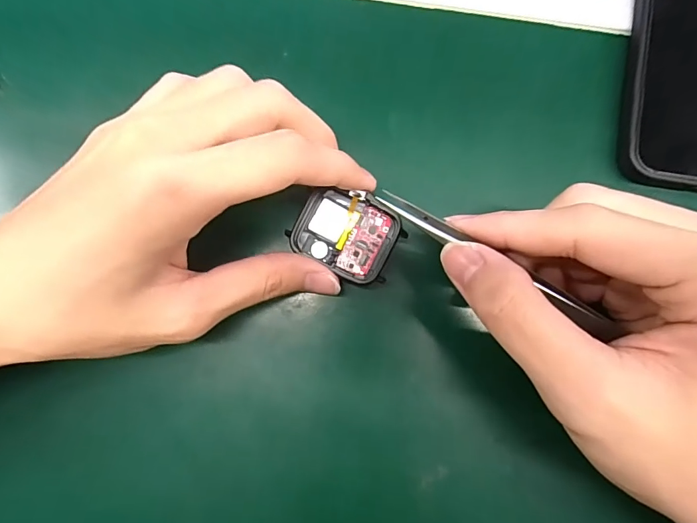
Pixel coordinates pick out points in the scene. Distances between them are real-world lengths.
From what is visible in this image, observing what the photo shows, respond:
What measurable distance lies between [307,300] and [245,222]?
47 mm

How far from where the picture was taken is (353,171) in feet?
0.561

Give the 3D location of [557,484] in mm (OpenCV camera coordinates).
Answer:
(97, 103, 195)

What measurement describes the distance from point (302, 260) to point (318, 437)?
85 millimetres

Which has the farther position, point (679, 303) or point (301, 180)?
point (301, 180)

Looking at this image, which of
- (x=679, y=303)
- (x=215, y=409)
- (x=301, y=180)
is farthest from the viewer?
(x=215, y=409)

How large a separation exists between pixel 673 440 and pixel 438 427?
0.294ft

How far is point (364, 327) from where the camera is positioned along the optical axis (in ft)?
0.661

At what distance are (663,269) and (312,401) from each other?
0.475 ft

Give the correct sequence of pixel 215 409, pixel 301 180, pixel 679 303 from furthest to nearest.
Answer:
pixel 215 409, pixel 301 180, pixel 679 303

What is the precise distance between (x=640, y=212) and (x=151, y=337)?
0.177 metres

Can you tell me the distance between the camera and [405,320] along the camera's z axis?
20.2 centimetres

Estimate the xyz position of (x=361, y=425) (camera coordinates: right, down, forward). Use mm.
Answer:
(6, 76, 194)

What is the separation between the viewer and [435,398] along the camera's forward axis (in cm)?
19.5

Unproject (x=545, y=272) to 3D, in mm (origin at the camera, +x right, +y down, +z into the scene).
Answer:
(80, 4, 171)

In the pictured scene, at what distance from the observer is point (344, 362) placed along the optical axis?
19.8 centimetres

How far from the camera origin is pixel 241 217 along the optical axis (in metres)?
0.193

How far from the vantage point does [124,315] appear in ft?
0.477

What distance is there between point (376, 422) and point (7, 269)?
0.157m

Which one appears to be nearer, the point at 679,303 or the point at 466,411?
the point at 679,303

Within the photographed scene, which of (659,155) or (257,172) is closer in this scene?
(257,172)

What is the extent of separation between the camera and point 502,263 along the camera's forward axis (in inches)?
5.75

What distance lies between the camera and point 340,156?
0.535 feet
